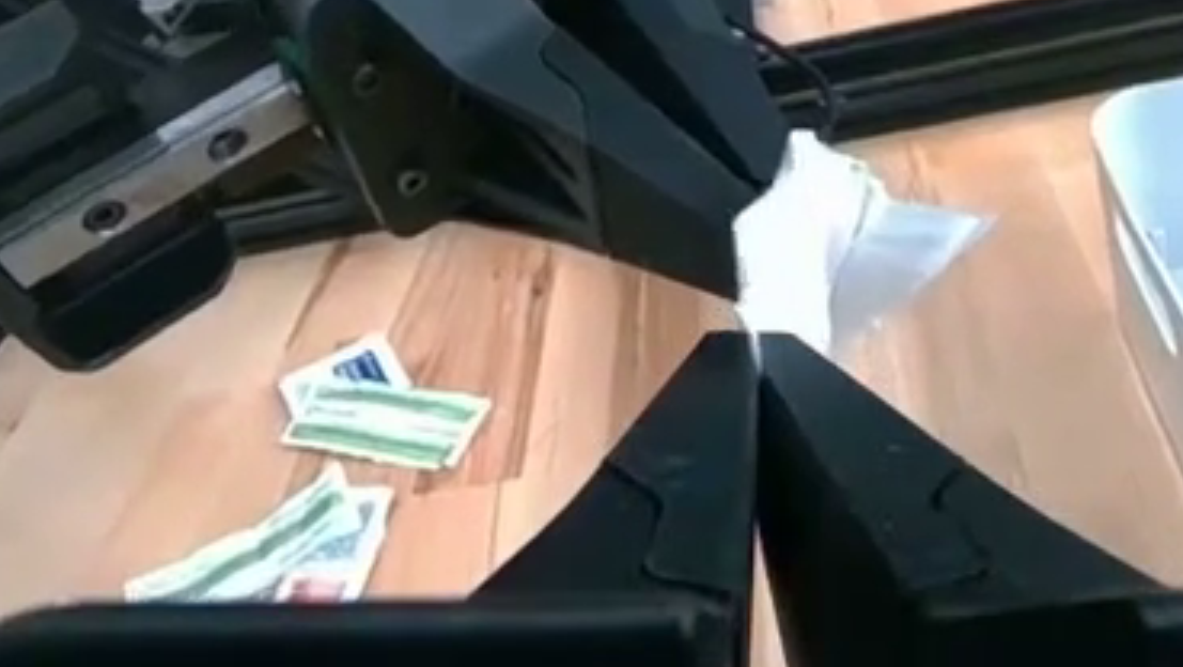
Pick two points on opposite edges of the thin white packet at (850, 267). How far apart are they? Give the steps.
Physical span ≈ 2.7 cm
Opposite edges: (740, 212), (910, 297)
Span in pixels = √((910 − 740)² + (297 − 212)²) = 190 px
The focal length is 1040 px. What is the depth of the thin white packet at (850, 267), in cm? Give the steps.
Depth = focal length × physical span ÷ span in pixels = 1040 × 2.7 ÷ 190 = 14.8 cm
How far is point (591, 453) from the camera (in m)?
0.384
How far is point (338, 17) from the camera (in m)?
0.144
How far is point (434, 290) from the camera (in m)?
0.491
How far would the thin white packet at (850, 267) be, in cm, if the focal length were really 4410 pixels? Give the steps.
Depth = focal length × physical span ÷ span in pixels = 4410 × 2.7 ÷ 190 = 62.7 cm
